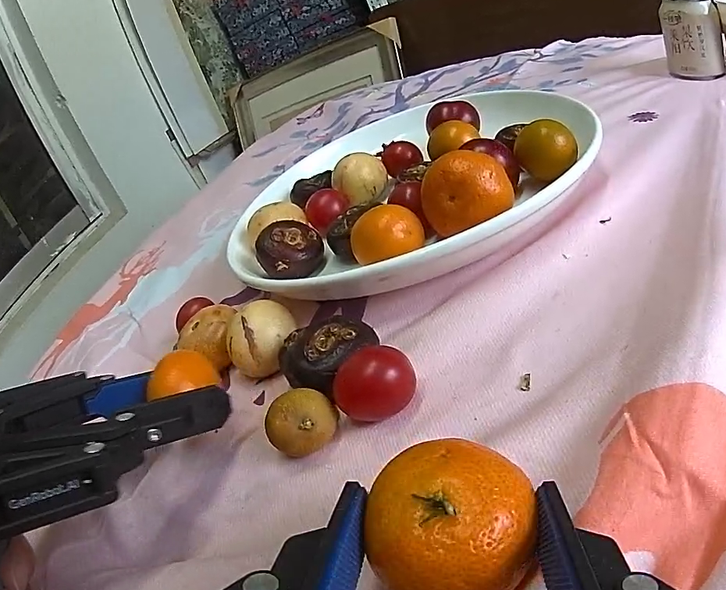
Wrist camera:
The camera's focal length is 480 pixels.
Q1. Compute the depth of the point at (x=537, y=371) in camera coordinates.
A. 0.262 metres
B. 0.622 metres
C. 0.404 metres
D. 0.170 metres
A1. D.

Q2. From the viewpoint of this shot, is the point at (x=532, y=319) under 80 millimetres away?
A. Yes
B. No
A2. B.

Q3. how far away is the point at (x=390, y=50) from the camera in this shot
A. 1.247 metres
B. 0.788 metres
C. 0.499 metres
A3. A.

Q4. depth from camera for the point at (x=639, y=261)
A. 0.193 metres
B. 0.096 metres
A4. A.

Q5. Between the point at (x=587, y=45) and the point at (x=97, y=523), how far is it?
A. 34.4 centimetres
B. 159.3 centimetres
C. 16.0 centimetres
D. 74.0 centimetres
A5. D.

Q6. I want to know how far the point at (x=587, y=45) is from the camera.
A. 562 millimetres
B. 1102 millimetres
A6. A.

